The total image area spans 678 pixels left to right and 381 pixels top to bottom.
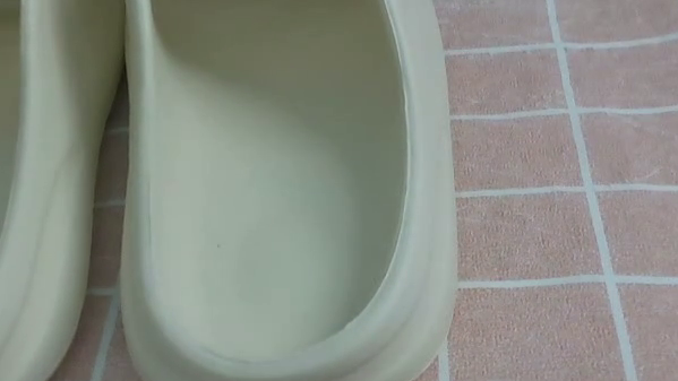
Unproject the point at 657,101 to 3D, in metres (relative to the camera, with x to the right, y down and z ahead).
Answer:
(0.109, -0.031, 0.362)

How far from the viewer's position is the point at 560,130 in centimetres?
35.4

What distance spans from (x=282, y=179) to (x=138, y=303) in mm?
66

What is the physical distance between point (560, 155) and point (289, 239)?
103 millimetres

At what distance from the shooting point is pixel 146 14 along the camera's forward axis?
319 millimetres

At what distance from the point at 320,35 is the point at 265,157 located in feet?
0.216

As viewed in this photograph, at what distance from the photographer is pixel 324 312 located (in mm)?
278

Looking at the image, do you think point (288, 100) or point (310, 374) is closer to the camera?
point (310, 374)

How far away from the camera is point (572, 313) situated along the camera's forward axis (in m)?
0.295

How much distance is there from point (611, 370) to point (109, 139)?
18.7cm

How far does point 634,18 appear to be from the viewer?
400 millimetres

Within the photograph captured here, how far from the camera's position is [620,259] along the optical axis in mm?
309

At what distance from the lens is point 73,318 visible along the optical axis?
28.8cm

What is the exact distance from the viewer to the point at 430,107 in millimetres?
306

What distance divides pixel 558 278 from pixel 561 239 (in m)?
0.016

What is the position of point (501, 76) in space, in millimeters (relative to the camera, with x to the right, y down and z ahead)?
(59, -41, 379)

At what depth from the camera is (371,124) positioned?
0.327 m

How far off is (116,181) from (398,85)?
104 mm

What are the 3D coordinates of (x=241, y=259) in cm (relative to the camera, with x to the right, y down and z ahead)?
(-2.8, 2.0, 29.2)
